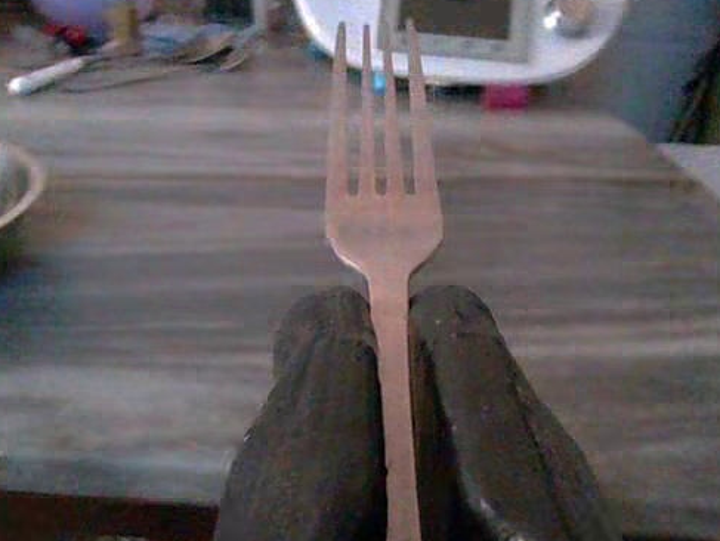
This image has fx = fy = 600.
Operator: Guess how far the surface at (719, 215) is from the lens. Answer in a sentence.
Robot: Looking through the camera, the surface at (719, 215) is about 33.2 centimeters away.
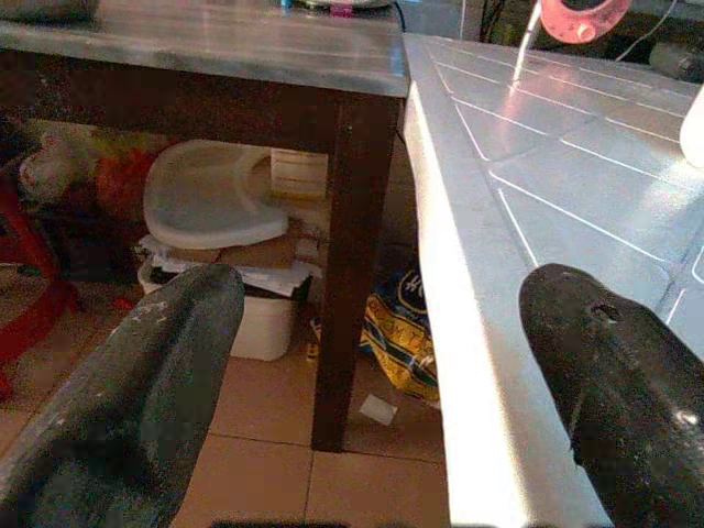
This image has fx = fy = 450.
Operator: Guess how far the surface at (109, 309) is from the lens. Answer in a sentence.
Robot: Looking through the camera, the surface at (109, 309) is about 102.2 centimeters away.
